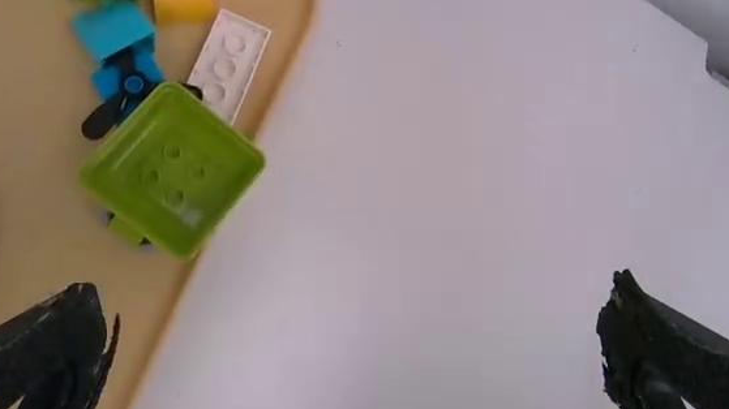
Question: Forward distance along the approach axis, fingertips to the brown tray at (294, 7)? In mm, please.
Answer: approximately 258 mm

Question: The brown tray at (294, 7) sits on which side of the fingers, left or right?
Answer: left

